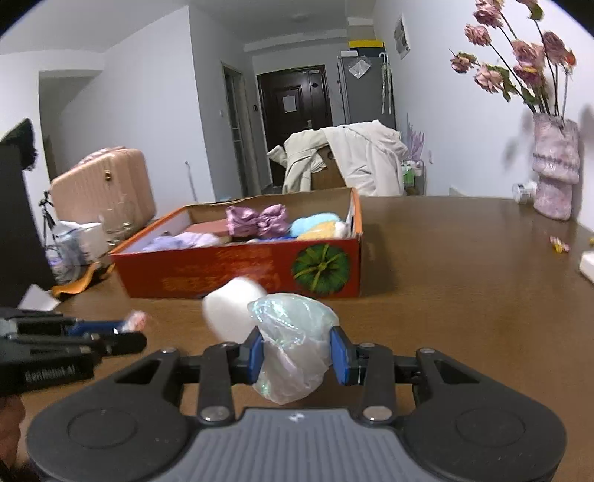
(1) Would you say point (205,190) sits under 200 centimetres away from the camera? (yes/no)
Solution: no
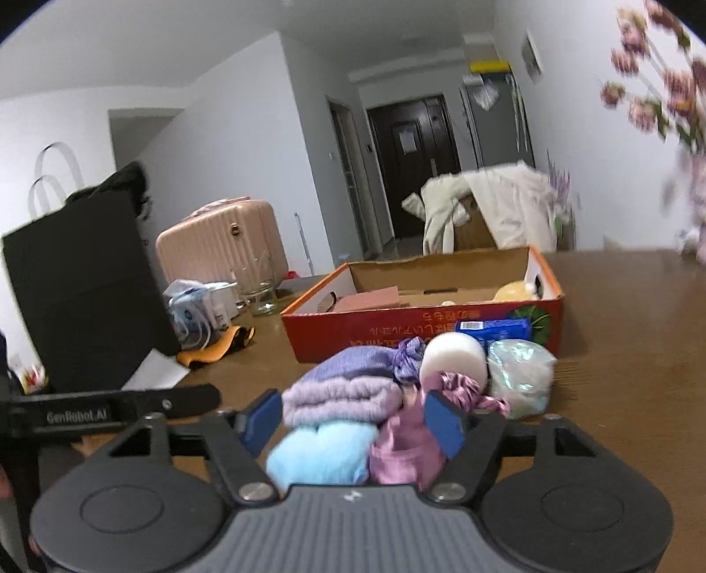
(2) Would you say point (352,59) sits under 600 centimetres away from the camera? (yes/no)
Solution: yes
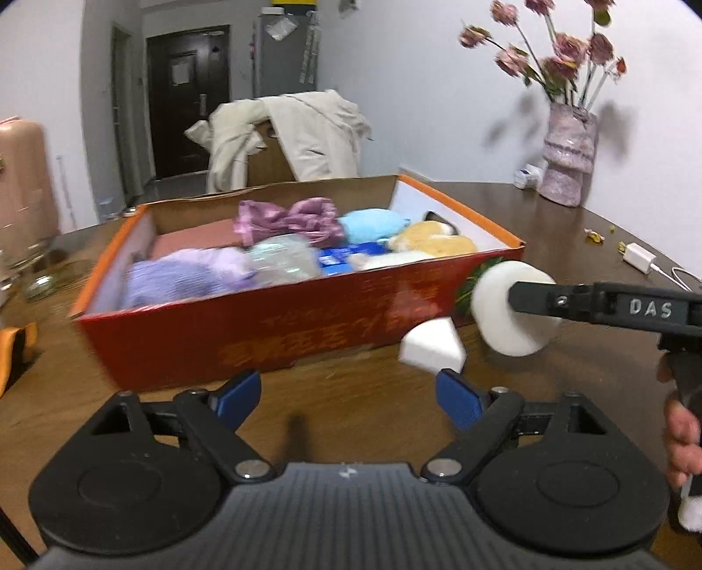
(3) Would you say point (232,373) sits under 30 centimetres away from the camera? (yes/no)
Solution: yes
